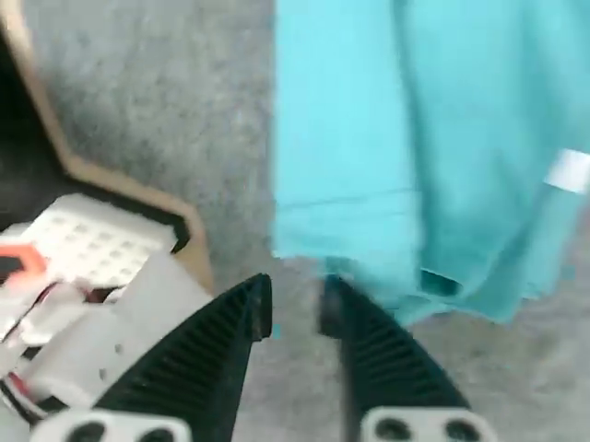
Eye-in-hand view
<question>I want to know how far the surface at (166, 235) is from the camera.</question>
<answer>Approx. 0.200 metres.</answer>
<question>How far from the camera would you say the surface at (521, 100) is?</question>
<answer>Approx. 0.153 metres.</answer>
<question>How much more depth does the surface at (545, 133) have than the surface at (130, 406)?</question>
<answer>Approx. 0.077 metres.</answer>
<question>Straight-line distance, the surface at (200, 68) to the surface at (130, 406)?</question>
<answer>Approx. 0.132 metres.</answer>
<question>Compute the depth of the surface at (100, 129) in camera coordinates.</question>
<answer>Approx. 0.186 metres.</answer>
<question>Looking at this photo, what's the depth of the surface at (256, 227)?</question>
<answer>Approx. 0.203 metres.</answer>
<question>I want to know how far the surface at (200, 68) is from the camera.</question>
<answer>Approx. 0.168 metres.</answer>
